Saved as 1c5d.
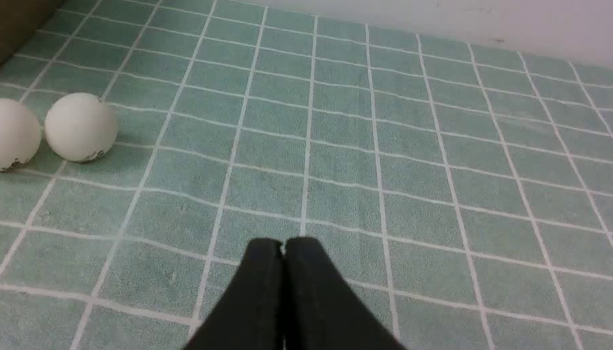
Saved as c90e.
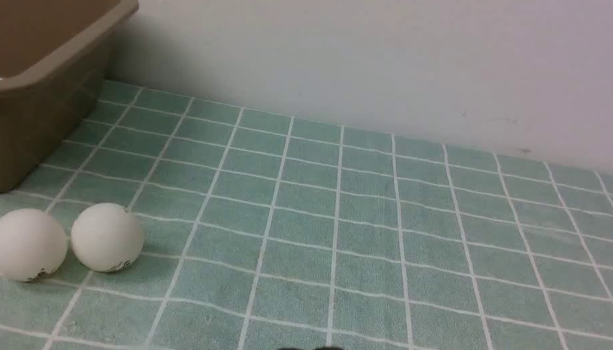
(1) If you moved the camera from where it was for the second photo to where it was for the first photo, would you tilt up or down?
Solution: down
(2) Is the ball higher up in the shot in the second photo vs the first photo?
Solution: no
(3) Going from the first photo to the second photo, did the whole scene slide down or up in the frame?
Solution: down
